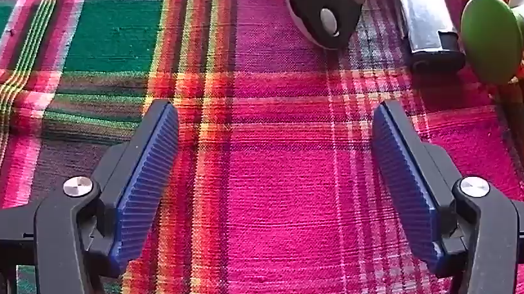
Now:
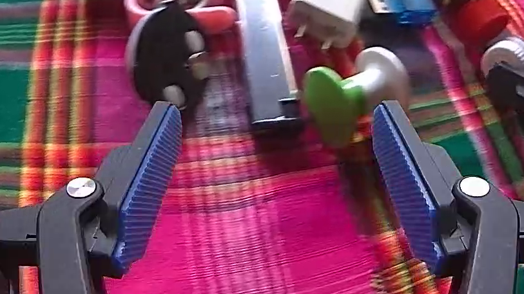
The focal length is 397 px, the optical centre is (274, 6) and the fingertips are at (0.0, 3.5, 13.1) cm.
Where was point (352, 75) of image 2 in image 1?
[512, 7]
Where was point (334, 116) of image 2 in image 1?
[499, 45]
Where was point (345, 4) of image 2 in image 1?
out of view
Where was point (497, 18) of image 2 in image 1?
out of view
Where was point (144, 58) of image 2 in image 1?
out of view
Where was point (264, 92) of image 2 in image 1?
[421, 25]
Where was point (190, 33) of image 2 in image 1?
out of view
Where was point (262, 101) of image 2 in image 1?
[419, 32]
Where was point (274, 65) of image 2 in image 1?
[429, 0]
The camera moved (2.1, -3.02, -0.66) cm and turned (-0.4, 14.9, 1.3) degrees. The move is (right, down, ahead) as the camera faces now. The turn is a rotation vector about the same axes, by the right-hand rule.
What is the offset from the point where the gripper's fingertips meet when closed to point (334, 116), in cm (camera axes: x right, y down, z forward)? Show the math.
Match in image 1: (499, 45)
Lens distortion: significant, but it mostly cancels in the depth
With the camera's turn undone = (499, 45) rotated by (0.4, -14.9, -1.3) degrees = (378, 35)
Disparity in y = 35 - 116 = -81 px
Pixels from centre = 35 - 6 = 29 px
Depth = (focal length · move down - pixels from centre · move ahead) / disparity = (397 · (-3.02) - 29 · (-0.66)) / (-81) = (-1198.94 - (-19.14)) / (-81) = -1179.8 / (-81) = 14.6 cm
Right of the camera ≈ 2.3 cm
Down from the camera ≈ 4.2 cm
Offset = (right, down, depth) - fingertips = (2.3, 4.2, 14.6) - (0.0, 3.5, 13.1) = (2.3, 0.7, 1.5) cm
Between the fingers? maybe
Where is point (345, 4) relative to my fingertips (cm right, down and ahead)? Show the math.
Match in image 1: out of view, so can't triangulate
Depth ≈ 18.6 cm
Right of the camera = (x - centre x) · depth / focal length = (345 - 274) · 18.6 / 397 = 3.3 cm
Down from the camera = (y - centre y) · depth / focal length = (4 - 6) · 18.6 / 397 = -0.1 cm
Offset = (right, down, depth) - fingertips = (3.3, -0.1, 18.6) - (0.0, 3.5, 13.1) = (3.3, -3.6, 5.5) cm
Between the fingers? no
